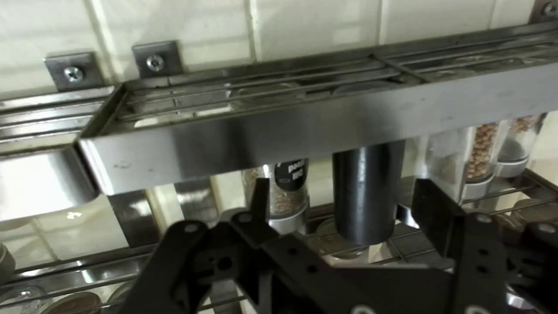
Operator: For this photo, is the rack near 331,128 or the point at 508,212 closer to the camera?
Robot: rack near 331,128
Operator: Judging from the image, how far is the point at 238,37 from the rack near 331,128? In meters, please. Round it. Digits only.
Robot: 0.09
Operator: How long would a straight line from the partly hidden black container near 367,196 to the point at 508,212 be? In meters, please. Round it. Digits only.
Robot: 0.16
